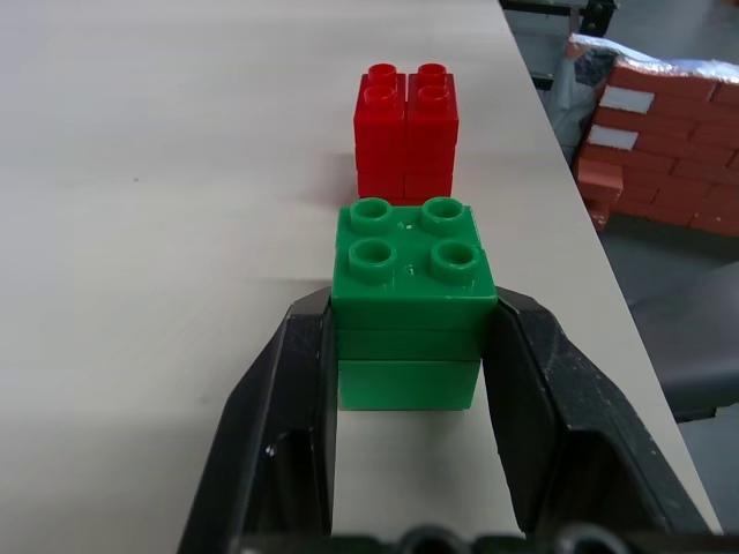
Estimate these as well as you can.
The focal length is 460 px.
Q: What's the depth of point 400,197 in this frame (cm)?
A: That's 15.0 cm.
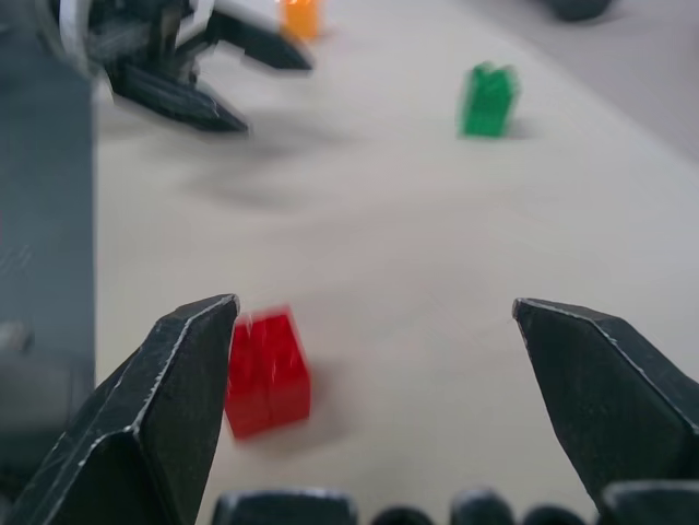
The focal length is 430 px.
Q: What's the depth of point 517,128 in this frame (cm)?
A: That's 32.3 cm.
